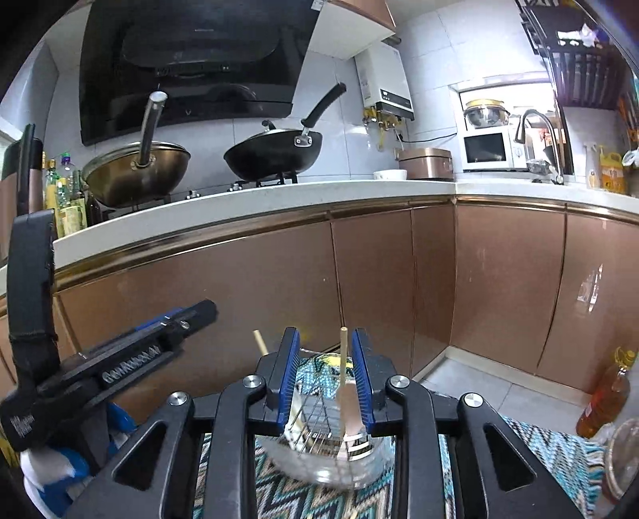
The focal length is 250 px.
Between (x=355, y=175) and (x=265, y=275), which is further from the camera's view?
(x=355, y=175)

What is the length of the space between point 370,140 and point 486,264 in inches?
36.68

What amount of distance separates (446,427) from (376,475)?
0.235 metres

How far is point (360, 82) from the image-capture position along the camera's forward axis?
1101mm

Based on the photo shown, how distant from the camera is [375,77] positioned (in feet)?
3.364

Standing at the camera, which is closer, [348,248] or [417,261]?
[348,248]

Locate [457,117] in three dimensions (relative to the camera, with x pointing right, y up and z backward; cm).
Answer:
(79.5, 92.0, -110.0)

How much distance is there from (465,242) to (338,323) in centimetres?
61.5

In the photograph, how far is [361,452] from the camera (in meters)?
0.183

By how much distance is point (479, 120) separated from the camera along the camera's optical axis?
38.58 inches

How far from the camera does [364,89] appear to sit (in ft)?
3.631

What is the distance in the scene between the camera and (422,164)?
3.725ft

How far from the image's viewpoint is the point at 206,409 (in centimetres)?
6.5

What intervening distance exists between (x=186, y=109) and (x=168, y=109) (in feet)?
0.230

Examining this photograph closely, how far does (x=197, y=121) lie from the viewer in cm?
73.3

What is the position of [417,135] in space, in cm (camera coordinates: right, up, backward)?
(59.8, 88.1, -134.1)

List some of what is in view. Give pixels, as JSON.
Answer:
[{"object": "oil bottle", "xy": [607, 395]}, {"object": "wooden handle", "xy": [344, 359]}, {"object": "glass jar", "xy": [623, 459]}]

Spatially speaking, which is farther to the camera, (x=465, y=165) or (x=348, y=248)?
(x=465, y=165)
